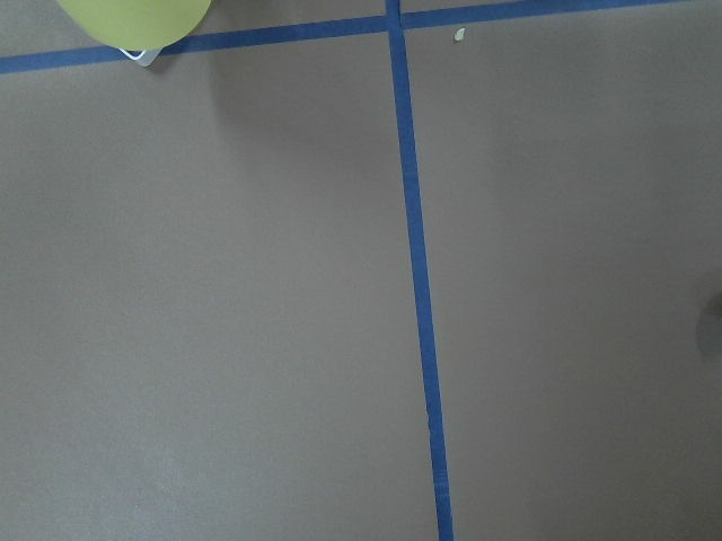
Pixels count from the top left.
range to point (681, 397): 35.0 centimeters
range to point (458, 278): 34.1 centimeters
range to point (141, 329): 34.1 centimeters
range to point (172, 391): 34.5 centimeters
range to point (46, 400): 34.5 centimeters
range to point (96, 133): 32.9 centimeters
